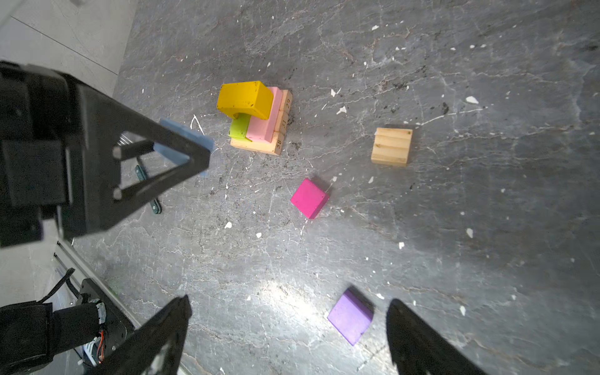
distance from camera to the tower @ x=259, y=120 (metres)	0.248
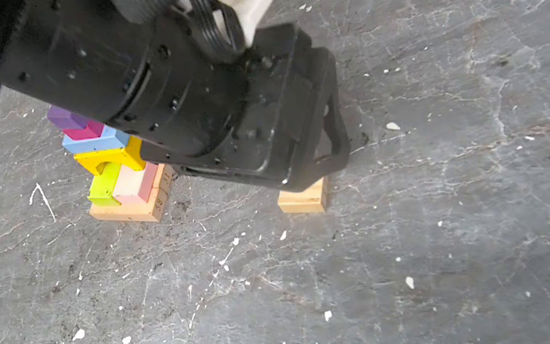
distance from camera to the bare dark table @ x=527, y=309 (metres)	0.238
